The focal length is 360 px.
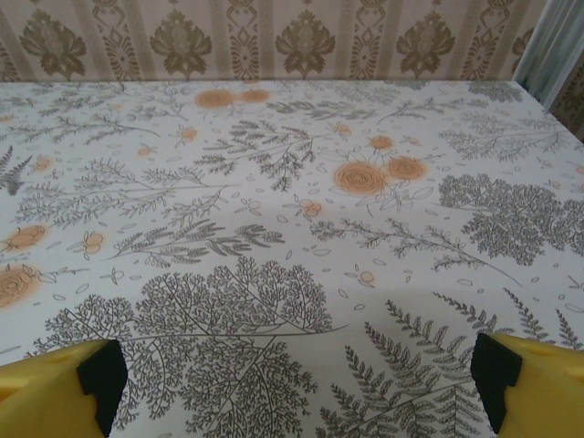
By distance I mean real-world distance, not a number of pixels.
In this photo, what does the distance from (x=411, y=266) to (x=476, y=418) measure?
0.086 meters

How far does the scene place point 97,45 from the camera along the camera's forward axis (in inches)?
15.70

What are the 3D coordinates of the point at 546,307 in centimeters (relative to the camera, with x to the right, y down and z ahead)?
(14.5, 5.1, 20.3)

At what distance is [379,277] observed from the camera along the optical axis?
21.5 centimetres

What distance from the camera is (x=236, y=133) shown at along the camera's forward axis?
32.0cm

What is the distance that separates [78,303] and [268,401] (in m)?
0.121

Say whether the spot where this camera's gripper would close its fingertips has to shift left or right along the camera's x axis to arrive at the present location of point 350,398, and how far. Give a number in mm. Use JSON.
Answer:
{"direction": "right", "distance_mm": 25}

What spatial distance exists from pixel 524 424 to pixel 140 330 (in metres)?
0.174

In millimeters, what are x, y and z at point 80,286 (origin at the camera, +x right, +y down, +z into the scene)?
(-125, 40, 206)

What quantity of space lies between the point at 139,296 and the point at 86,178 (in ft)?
0.416

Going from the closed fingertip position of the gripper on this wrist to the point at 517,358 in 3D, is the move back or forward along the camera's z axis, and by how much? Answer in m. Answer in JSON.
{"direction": "back", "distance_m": 0.017}

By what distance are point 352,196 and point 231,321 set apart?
0.420ft

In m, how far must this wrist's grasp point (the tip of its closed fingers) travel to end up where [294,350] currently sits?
0.094

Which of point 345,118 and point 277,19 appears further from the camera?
point 277,19

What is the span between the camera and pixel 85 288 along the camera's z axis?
0.205 meters

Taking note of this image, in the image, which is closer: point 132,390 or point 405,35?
point 132,390

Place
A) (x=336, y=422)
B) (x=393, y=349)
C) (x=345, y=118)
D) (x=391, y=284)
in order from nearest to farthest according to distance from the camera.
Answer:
(x=336, y=422), (x=393, y=349), (x=391, y=284), (x=345, y=118)

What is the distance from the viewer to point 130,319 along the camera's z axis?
0.630 ft

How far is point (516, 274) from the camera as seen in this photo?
0.716 feet

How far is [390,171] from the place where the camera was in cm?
28.7

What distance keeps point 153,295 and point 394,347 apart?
136 millimetres

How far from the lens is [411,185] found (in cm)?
27.6

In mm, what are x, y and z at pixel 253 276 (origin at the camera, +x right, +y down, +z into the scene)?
(-25, 34, 214)

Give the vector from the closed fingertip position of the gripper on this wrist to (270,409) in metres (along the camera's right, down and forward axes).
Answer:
(-0.012, 0.052, 0.069)

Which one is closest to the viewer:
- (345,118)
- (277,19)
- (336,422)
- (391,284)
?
(336,422)

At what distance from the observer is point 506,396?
0.081 m

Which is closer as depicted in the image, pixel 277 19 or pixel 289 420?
pixel 289 420
